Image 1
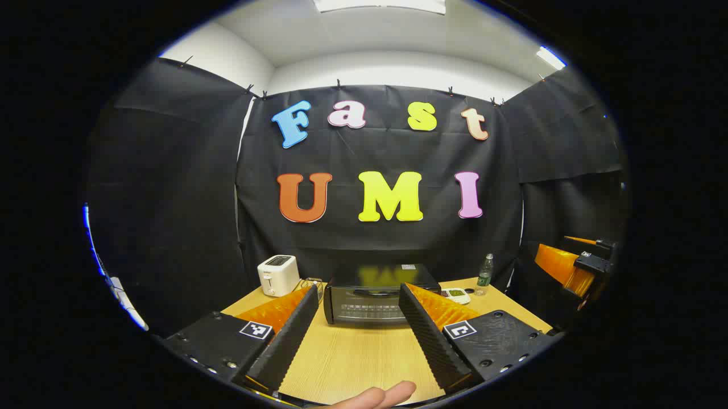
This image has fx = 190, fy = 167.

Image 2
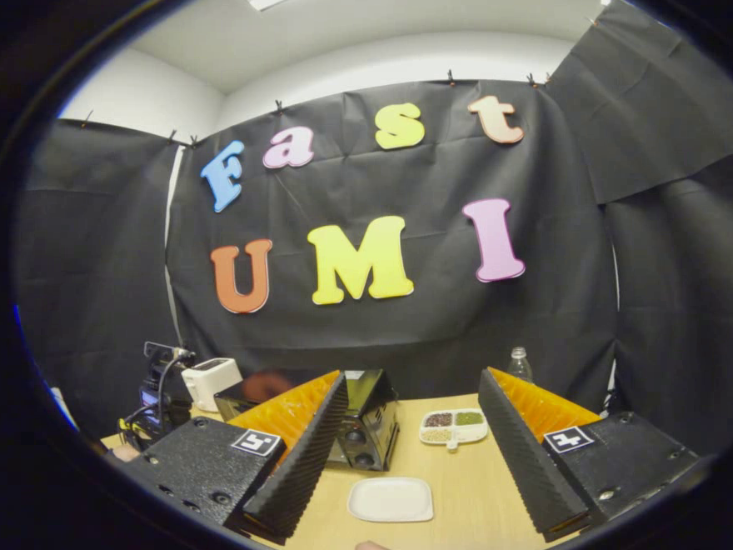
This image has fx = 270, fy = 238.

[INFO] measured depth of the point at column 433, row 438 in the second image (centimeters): 49.5
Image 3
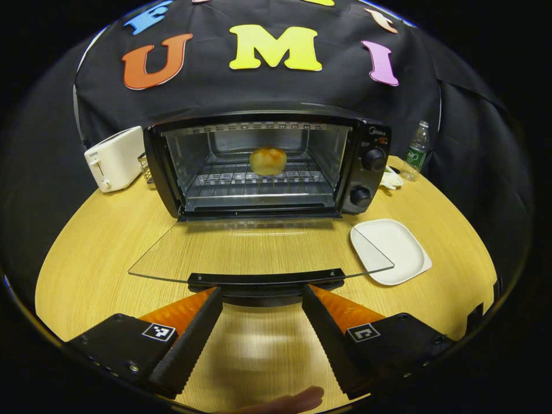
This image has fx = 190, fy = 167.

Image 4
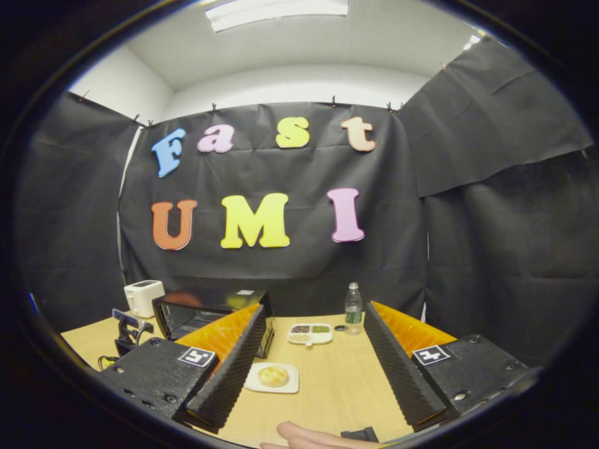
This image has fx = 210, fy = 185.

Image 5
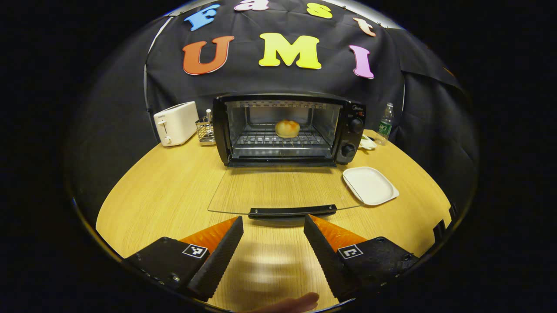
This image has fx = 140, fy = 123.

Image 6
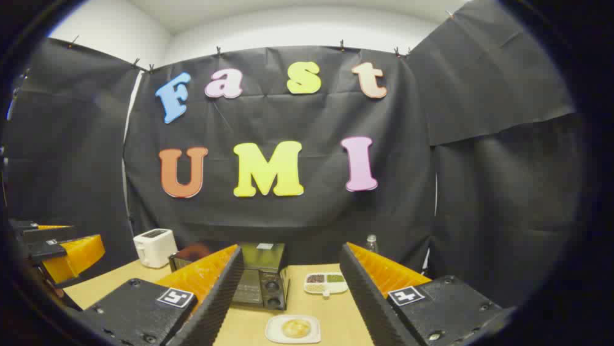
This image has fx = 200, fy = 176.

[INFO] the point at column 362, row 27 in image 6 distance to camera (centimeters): 117.7
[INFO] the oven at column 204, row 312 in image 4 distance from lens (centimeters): 44.7
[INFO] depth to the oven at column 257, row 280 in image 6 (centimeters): 45.3
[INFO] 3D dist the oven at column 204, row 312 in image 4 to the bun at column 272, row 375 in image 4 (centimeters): 25.5
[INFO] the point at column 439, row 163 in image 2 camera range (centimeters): 86.6
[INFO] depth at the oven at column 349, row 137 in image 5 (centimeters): 27.6
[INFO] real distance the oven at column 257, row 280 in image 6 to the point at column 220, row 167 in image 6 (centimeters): 68.7
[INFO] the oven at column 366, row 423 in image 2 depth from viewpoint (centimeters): 40.0
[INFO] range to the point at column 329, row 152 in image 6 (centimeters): 99.1
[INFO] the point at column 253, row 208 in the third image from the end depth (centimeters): 100.8
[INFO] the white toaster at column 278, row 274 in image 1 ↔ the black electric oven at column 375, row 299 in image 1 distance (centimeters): 37.3
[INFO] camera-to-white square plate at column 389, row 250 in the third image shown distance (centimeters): 24.1
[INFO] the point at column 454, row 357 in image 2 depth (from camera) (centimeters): 80.6
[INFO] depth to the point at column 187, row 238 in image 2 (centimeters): 102.8
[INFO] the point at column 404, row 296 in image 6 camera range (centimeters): 6.7
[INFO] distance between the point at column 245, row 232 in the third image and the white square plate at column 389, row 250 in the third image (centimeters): 22.9
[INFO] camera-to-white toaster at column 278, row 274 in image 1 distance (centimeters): 57.5
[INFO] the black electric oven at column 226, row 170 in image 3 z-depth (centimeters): 35.9
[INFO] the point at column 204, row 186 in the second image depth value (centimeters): 102.3
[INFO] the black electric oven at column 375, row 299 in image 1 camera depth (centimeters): 42.5
